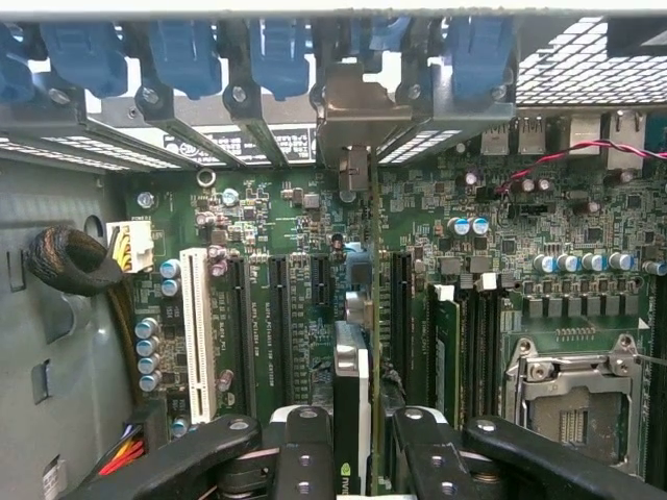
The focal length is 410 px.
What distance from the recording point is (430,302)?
0.688 feet

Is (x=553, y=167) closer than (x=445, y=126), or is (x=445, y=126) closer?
(x=445, y=126)

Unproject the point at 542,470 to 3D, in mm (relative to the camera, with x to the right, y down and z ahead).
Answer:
(42, 44, 82)

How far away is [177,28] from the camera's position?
3.07 inches

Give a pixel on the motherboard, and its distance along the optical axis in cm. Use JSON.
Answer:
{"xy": [501, 241], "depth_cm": 21.2}

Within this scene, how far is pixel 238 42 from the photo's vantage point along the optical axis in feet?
0.289

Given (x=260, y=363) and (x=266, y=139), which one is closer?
(x=266, y=139)

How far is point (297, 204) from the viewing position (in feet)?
0.678

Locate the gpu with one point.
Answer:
(354, 343)

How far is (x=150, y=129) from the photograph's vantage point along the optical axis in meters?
0.130

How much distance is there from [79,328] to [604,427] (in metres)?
0.269

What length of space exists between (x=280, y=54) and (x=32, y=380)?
0.144 meters

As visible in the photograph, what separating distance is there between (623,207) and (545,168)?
0.051 m

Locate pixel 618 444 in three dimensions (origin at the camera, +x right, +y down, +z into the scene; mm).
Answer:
(159, 105, 225)

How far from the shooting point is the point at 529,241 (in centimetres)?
21.2

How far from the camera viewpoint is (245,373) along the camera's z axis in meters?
0.213

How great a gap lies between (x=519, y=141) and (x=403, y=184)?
0.187 feet

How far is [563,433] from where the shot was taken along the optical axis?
222 millimetres

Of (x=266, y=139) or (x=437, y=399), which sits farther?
(x=437, y=399)
